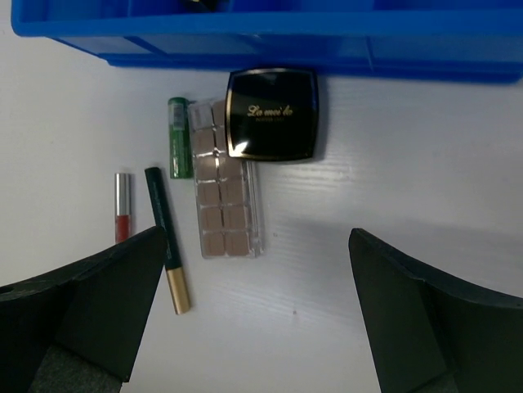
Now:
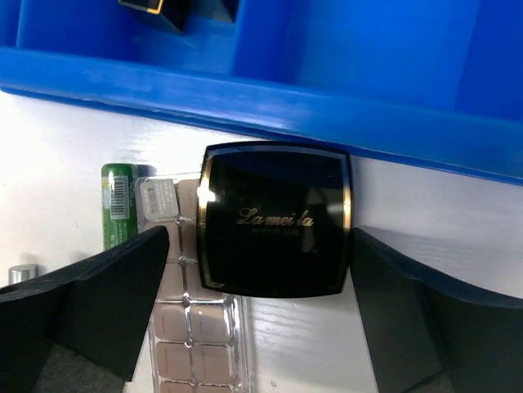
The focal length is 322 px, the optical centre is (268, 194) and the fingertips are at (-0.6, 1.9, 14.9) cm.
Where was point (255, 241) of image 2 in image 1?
[258, 126]
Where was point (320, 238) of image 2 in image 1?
[297, 122]
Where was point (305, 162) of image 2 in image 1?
[287, 77]
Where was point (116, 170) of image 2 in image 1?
[176, 101]
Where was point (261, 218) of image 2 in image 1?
[261, 111]
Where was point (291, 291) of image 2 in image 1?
[281, 154]
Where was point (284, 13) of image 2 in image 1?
out of view
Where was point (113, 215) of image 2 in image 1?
[175, 127]
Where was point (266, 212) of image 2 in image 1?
[264, 107]
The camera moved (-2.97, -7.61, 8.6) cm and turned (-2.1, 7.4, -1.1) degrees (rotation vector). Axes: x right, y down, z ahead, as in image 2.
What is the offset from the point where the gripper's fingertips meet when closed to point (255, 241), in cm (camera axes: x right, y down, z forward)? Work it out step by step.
In image 1: (258, 126)
Lens distortion: small
Corrected for the turn = (258, 126) rotated by (2.1, -7.4, 1.1) degrees = (217, 112)
Shift in y = 112 − 241 = -129 px
Pixels from centre = 112 − 194 = -82 px
Depth = (focal length × move down − pixels from centre × move ahead) ÷ shift = (322 × (-7.61) − (-82) × 8.6) ÷ (-129) = (-2450.42 − (-705.2)) ÷ (-129) = -1745.22 ÷ (-129) = 13.5 cm
Right of the camera = (x − centre x) × depth ÷ focal length = (255 − 268) × 13.5 ÷ 322 = -0.5 cm
Down from the camera = (y − centre y) × depth ÷ focal length = (241 − 194) × 13.5 ÷ 322 = 2.0 cm
From the fingertips = (right, down, depth) − fingertips = (-0.5, 2.0, 13.5) − (-0.6, 1.9, 14.9) = (0.1, 0.1, -1.4) cm
Is that point where the fingertips would close? maybe
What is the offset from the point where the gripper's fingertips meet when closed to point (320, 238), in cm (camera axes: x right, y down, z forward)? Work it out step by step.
In image 1: (297, 122)
Lens distortion: small
Corrected for the turn = (297, 122) rotated by (2.1, -7.4, 1.1) degrees = (257, 110)
Shift in y = 110 − 238 = -128 px
Pixels from centre = 110 − 194 = -84 px
Depth = (focal length × move down − pixels from centre × move ahead) ÷ shift = (322 × (-7.61) − (-84) × 8.6) ÷ (-128) = (-2450.42 − (-722.4)) ÷ (-128) = -1728.02 ÷ (-128) = 13.5 cm
Right of the camera = (x − centre x) × depth ÷ focal length = (320 − 268) × 13.5 ÷ 322 = 2.2 cm
Down from the camera = (y − centre y) × depth ÷ focal length = (238 − 194) × 13.5 ÷ 322 = 1.8 cm
From the fingertips = (right, down, depth) − fingertips = (2.2, 1.8, 13.5) − (-0.6, 1.9, 14.9) = (2.8, -0.1, -1.4) cm
Is that point where the fingertips would close? maybe
